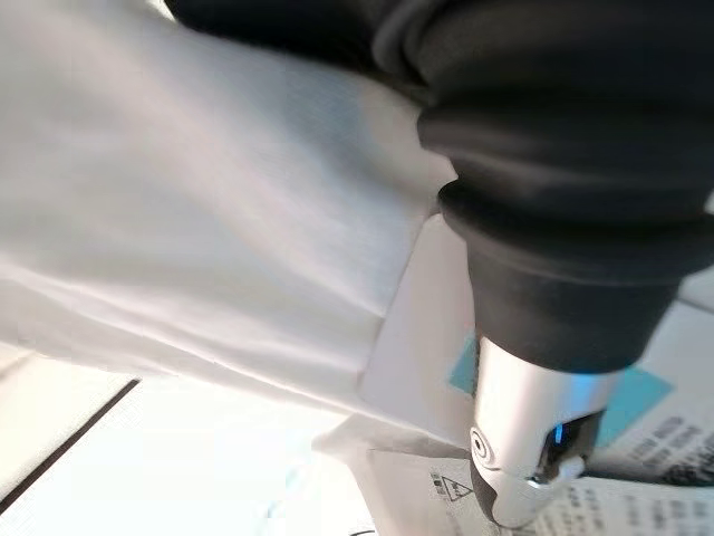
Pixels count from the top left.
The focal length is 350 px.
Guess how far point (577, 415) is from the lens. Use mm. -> 72 millimeters.
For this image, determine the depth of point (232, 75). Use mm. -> 86 millimeters.
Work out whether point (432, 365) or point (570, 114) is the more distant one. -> Point (432, 365).
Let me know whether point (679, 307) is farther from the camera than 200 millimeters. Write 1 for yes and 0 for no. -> 0
